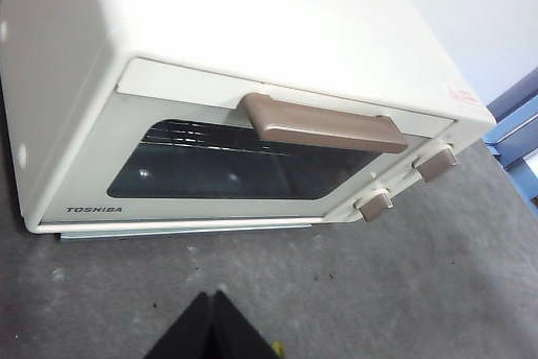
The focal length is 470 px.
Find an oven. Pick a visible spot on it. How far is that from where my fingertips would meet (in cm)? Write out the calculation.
Where the fingertips would meet: pixel (216, 304), depth ≈ 12.3 cm
Oven: pixel (225, 65), depth ≈ 24.0 cm
Forward = object depth - fingertip depth = 24.0 - 12.3 = 11.7 cm
Right of the fingertips ≈ 0.6 cm
Down from the fingertips ≈ -9.3 cm
Straight-line distance = sqrt(forward^2 + right^2 + down^2) = sqrt(11.7^2 + 0.6^2 + (-9.3)^2) = 15.0 cm
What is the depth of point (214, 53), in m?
0.24
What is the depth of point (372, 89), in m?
0.32
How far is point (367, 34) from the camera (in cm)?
36.5
